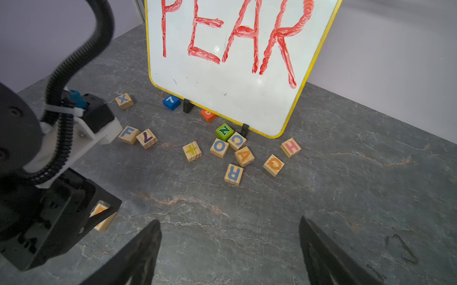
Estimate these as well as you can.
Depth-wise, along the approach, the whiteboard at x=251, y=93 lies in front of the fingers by 26cm.
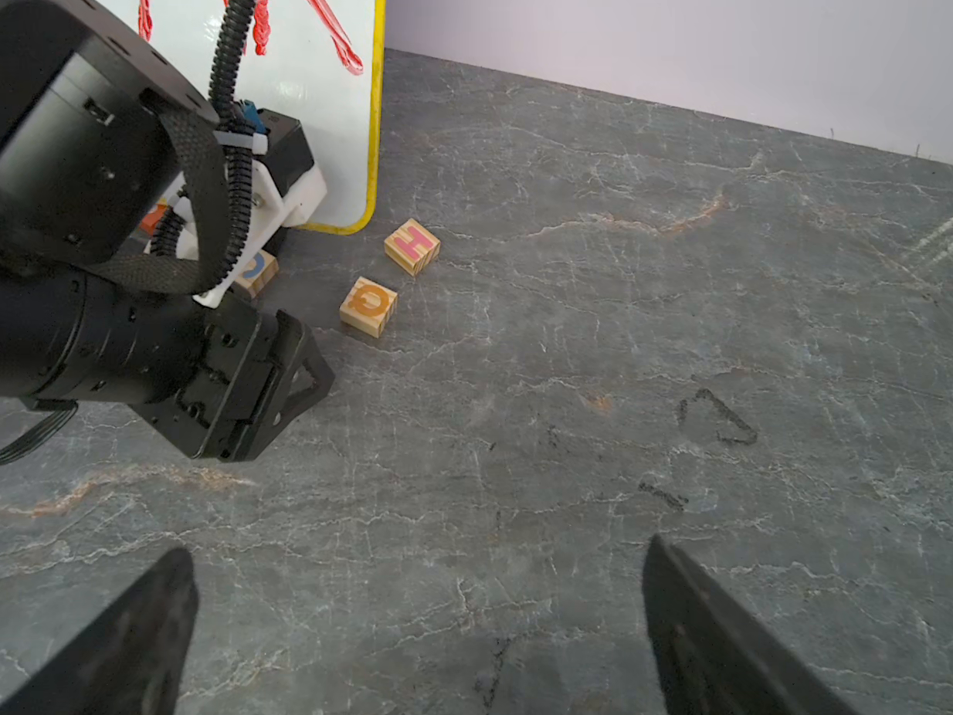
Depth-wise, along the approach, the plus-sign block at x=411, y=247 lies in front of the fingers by 29cm.
